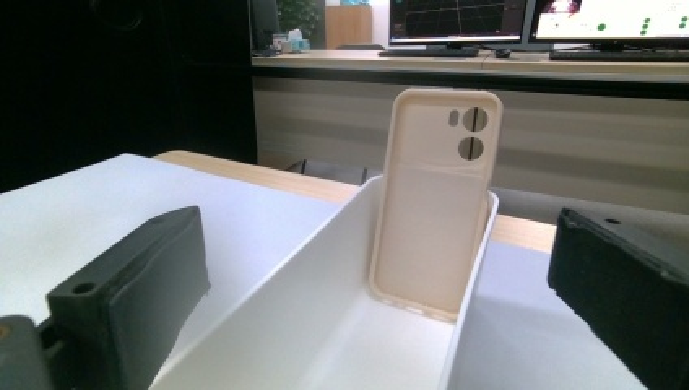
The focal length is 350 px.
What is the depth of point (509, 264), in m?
0.33
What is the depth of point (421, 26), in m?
1.65
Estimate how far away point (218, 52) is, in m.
1.39
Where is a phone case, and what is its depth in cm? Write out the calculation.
Location: (439, 202)
Edges: (418, 311), (450, 89)
Apparent size = √((450 − 418)² + (311 − 89)²) = 224 px
Physical size ≈ 17.2 cm
Distance from the camera = focal length × physical size ÷ apparent size = 350 × 17.2 ÷ 224 = 26.9 cm
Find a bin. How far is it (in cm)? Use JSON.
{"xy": [325, 268], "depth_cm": 23.0}
